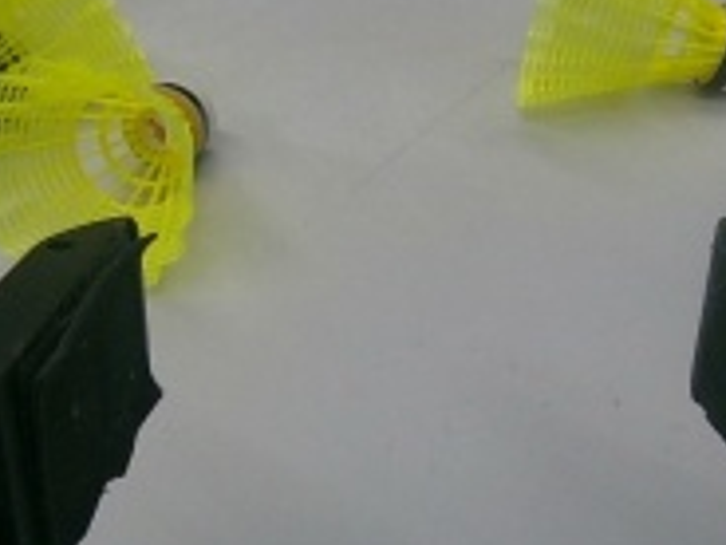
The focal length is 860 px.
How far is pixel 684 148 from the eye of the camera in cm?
25.5

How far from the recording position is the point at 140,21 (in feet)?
1.234

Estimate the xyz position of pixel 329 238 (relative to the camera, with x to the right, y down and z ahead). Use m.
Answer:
(-0.009, -0.009, 0.238)

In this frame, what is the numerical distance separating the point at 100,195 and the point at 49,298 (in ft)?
0.557

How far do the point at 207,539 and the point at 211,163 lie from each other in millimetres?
141

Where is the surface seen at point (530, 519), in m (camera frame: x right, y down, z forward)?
(0.032, 0.046, 0.163)

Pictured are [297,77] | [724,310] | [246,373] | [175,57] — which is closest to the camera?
[724,310]

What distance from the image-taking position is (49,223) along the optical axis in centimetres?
23.3

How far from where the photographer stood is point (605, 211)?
0.235 metres

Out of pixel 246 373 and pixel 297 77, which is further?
pixel 297 77

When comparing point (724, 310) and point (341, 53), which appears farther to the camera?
point (341, 53)

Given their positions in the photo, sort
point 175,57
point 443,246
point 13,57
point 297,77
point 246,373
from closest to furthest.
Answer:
point 246,373 < point 443,246 < point 13,57 < point 297,77 < point 175,57

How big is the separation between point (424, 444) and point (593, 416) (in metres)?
0.036

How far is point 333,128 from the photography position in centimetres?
28.6

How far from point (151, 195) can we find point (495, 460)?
12.4cm

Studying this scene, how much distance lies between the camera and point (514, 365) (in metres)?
0.194

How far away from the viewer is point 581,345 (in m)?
0.197

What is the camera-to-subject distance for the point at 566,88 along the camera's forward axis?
0.268m

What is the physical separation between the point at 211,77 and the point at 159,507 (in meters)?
0.196

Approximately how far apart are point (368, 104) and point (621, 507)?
6.82 inches

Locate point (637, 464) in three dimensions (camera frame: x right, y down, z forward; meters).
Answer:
(0.054, 0.038, 0.171)

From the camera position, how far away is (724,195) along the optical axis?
0.235 metres

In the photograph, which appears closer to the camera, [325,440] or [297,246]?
[325,440]
